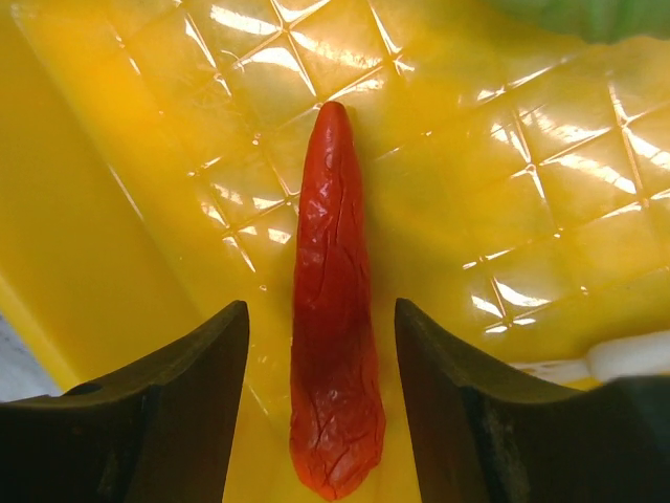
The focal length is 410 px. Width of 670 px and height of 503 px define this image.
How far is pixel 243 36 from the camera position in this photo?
0.456ft

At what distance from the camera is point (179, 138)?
0.156 m

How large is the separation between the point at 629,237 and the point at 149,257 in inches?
6.91

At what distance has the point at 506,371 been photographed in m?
0.079

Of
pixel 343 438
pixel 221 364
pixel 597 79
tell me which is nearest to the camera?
pixel 221 364

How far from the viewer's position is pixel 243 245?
16.6 cm

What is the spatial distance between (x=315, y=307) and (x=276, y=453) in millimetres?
85

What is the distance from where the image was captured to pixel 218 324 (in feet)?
0.380

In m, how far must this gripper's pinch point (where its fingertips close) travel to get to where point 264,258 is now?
0.034

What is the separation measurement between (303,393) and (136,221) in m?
0.094

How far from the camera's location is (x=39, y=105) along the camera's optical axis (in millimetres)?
143

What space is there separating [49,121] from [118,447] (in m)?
0.137

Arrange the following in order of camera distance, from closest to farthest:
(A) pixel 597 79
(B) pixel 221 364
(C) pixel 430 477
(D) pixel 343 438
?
(C) pixel 430 477 → (B) pixel 221 364 → (A) pixel 597 79 → (D) pixel 343 438

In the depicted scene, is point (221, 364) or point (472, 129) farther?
point (472, 129)

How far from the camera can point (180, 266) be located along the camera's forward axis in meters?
0.170

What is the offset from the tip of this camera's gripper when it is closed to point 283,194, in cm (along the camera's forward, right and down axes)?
(0.6, -1.5, -4.2)

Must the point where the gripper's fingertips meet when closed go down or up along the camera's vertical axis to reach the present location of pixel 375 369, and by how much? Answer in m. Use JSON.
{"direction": "down", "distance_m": 0.023}

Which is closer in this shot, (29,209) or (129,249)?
(29,209)

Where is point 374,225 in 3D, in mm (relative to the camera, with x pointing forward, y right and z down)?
(153, 14, -10)

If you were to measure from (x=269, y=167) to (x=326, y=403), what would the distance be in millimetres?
88

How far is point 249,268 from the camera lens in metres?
0.169

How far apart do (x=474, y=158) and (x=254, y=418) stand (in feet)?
0.454

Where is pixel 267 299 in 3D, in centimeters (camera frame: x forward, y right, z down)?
(17.2, -2.9, 1.9)

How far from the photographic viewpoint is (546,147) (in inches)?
5.26

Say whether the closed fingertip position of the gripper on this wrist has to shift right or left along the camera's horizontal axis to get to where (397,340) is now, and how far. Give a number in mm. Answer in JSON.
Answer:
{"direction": "right", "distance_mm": 21}

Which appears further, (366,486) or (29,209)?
(366,486)

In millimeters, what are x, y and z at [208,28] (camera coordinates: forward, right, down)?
(140, -44, -77)
